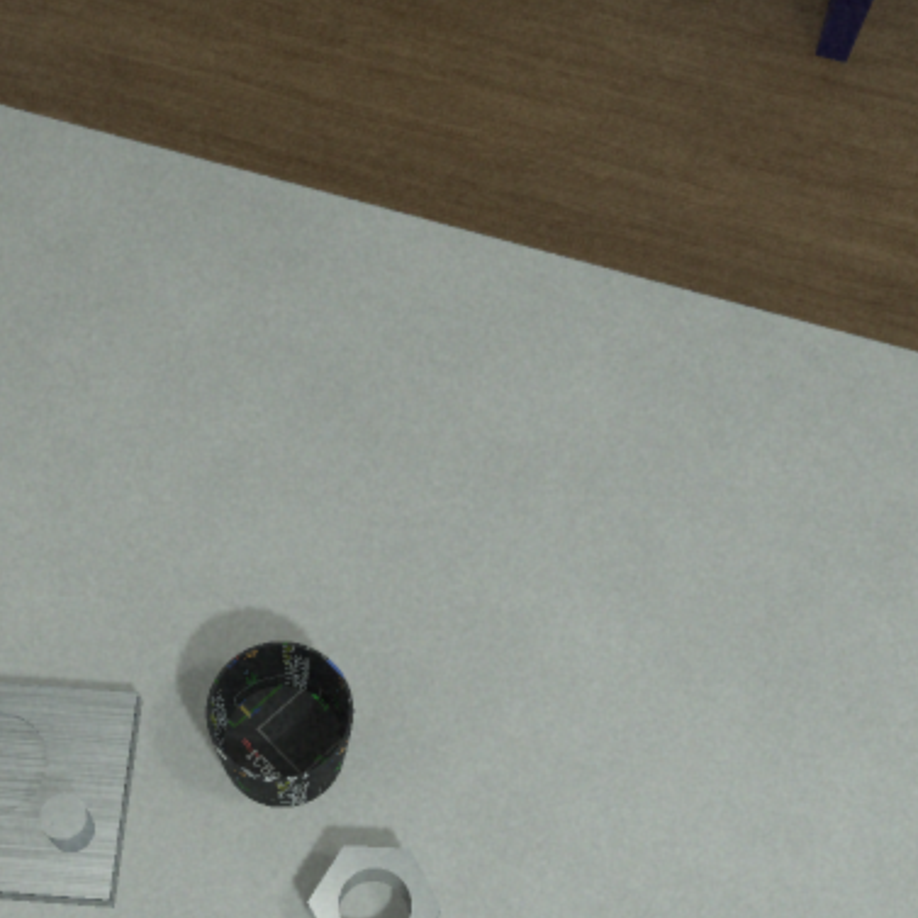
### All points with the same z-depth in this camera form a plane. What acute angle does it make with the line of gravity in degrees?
61

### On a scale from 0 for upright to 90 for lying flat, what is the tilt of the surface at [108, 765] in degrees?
90

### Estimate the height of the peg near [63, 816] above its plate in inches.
0.7

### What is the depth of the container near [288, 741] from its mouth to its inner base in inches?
1.4

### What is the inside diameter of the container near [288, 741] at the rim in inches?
1.8

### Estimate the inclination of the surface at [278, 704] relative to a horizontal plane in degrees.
0

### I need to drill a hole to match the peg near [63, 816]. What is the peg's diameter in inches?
0.6

